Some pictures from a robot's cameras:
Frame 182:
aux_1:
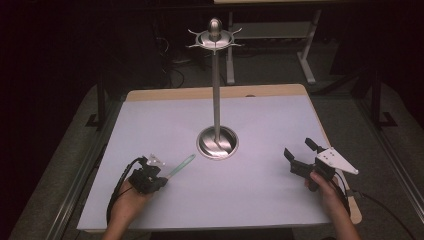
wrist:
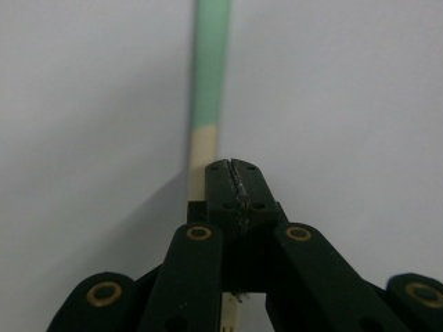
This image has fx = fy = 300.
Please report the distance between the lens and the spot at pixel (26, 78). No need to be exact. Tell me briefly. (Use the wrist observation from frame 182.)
12 centimetres or so.
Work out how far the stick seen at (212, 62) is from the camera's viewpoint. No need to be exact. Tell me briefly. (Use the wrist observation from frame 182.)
13 centimetres, roughly.
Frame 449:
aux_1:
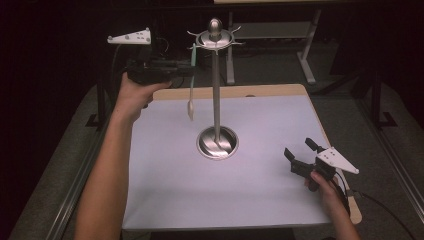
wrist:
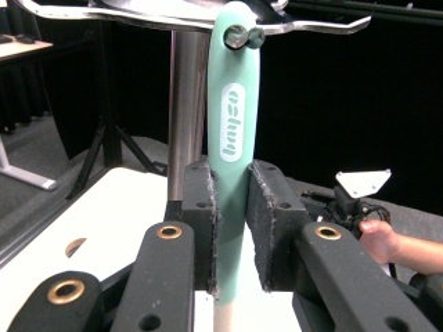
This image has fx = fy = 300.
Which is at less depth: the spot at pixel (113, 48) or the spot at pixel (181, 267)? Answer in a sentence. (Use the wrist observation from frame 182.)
The spot at pixel (181, 267) is closest.
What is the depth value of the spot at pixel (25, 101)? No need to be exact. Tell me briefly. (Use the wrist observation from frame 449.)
Close to 244 centimetres.
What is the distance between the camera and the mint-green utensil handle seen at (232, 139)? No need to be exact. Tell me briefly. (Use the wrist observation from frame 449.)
About 10 centimetres from the camera.
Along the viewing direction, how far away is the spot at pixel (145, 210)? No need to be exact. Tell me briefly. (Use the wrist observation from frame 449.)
Looks like 59 centimetres.
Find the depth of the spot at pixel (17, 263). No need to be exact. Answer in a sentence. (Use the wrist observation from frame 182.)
I'd say 11 centimetres.
